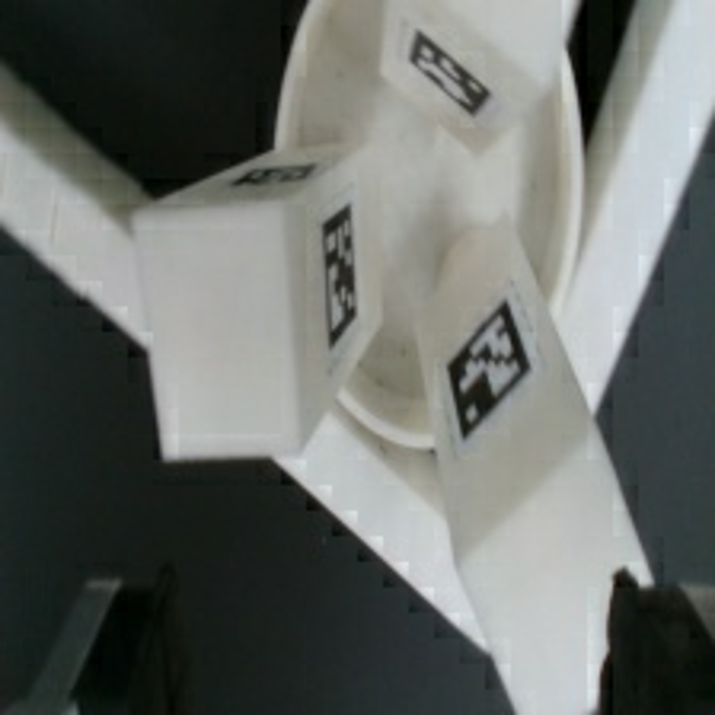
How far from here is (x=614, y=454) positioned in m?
0.208

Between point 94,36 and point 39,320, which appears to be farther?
point 39,320

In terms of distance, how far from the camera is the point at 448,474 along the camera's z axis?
12.9cm

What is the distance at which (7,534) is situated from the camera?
0.245 m

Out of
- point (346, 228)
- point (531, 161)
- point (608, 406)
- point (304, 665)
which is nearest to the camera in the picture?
point (346, 228)

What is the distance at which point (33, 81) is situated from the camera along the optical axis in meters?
0.204

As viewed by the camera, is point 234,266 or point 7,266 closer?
point 234,266

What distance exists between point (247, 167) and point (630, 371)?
154 millimetres

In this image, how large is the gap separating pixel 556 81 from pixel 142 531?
0.206 m

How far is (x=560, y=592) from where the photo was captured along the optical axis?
11.3cm

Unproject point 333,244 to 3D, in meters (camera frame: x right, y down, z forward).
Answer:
(-0.008, -0.017, 0.139)

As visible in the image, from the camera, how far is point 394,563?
0.640 feet

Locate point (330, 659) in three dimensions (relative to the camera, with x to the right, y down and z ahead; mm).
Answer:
(-15, 82, 240)

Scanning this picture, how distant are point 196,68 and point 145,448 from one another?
98 mm

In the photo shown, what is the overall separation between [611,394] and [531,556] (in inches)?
4.39

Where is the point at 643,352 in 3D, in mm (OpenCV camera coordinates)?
(111, 0, 200)

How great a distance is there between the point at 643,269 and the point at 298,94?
12.0cm

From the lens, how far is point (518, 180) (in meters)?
0.185

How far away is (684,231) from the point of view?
191 millimetres

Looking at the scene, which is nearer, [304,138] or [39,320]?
[304,138]

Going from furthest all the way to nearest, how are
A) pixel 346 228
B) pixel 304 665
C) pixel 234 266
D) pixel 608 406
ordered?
pixel 304 665 → pixel 608 406 → pixel 346 228 → pixel 234 266

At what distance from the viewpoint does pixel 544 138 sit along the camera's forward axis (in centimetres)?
17.7

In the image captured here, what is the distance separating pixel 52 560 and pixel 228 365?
181 mm
